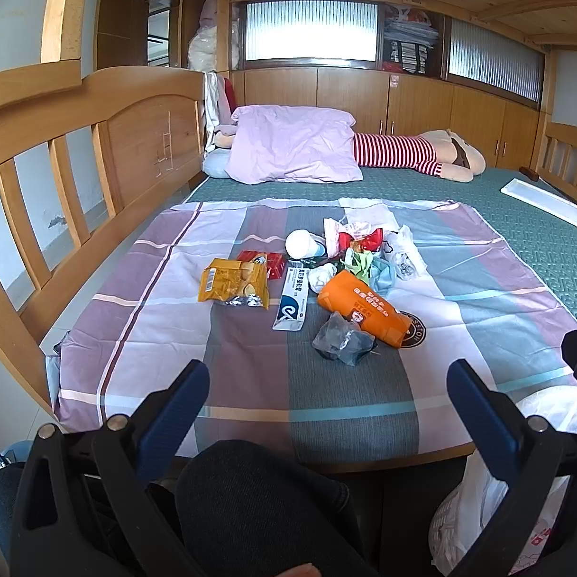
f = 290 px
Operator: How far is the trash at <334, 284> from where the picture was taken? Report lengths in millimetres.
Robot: 430 mm.
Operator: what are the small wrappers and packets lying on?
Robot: They're on a plaid cloth spread over the bed.
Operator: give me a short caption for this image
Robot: A gripper faces a pile of wrappers and crumpled bits on a wooden bed with a pillow and plush toy behind.
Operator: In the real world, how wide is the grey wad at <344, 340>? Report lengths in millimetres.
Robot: 68 mm.
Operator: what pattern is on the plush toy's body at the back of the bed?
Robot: red and white stripes
